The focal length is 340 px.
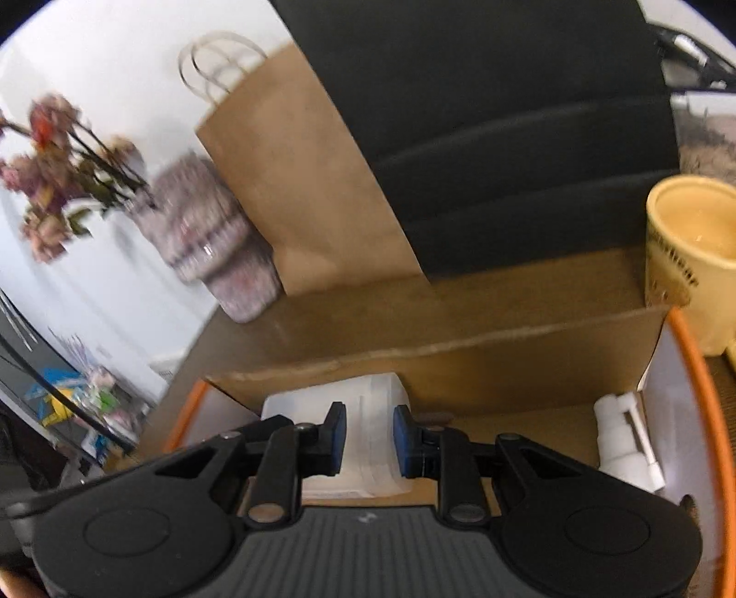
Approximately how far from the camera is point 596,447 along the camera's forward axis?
150 mm

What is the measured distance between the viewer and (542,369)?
16.0cm

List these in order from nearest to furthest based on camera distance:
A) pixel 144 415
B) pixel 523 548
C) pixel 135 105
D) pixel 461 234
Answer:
pixel 523 548, pixel 461 234, pixel 135 105, pixel 144 415

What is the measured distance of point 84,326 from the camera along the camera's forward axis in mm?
1073

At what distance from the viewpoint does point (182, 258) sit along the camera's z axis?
0.384 metres

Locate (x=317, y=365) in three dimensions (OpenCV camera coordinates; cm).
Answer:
(-3.2, 2.0, 21.1)

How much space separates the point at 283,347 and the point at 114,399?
1.535 meters

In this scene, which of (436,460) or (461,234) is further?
(461,234)

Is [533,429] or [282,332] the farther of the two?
[282,332]

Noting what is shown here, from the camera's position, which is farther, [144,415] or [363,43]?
[144,415]

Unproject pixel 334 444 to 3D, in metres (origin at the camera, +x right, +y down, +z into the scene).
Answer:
(-0.010, 0.033, 0.097)

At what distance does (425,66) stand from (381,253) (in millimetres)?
194

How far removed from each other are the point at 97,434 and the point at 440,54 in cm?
267.1

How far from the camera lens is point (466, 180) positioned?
0.786 feet

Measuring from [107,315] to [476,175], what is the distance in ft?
3.842

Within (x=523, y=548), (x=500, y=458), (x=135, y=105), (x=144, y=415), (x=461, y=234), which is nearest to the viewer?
(x=523, y=548)

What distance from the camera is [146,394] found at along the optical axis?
1466 mm

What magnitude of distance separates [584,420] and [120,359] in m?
1.592

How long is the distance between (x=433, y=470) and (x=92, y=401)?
1.766 m

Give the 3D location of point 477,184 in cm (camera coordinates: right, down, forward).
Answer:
(8.3, -11.4, 23.9)

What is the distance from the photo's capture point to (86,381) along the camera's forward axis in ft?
4.984

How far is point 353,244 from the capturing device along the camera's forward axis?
352mm

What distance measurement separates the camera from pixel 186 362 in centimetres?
50.3
